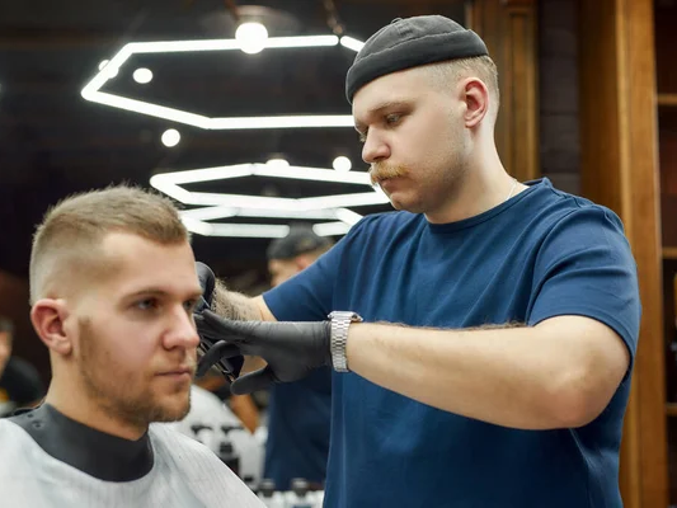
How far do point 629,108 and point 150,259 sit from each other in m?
2.29

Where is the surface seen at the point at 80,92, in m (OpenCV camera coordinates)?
(-1.23, -0.77, 4.11)

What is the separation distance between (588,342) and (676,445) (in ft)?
7.46

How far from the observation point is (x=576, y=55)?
3436mm

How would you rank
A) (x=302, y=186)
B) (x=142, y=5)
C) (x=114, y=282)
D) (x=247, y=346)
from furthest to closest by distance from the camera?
(x=302, y=186), (x=142, y=5), (x=247, y=346), (x=114, y=282)

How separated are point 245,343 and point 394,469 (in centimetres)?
37

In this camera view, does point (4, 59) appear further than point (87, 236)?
Yes

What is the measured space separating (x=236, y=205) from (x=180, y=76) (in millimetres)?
1443

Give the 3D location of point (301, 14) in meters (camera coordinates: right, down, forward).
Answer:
(-0.16, -1.01, 3.65)

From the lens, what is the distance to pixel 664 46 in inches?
142

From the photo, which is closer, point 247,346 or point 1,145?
point 247,346

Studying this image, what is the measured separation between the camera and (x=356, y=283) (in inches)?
75.4

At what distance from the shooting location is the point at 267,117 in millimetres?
4445

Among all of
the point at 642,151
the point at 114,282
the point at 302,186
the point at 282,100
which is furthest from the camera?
the point at 302,186

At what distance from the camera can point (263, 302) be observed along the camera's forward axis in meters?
2.09

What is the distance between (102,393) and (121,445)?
0.11m

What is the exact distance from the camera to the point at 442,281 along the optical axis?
1.73m

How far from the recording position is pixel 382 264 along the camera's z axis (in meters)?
1.87

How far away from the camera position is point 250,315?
2.01 metres

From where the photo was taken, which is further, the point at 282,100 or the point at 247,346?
the point at 282,100

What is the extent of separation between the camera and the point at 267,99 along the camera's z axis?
4.39 metres

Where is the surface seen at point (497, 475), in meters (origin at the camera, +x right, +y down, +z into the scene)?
(0.29, 0.40, 1.57)

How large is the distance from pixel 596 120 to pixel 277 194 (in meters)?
2.44
